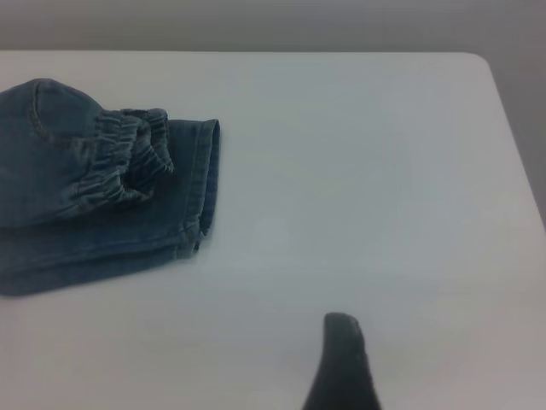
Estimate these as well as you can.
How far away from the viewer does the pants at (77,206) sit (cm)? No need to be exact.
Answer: 50 cm
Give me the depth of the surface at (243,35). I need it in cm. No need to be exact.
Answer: 81 cm
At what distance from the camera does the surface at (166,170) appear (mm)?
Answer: 565 mm
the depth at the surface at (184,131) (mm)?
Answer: 627 mm
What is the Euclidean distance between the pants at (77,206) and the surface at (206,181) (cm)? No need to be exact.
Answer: 15 cm
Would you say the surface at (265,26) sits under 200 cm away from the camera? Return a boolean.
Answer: True
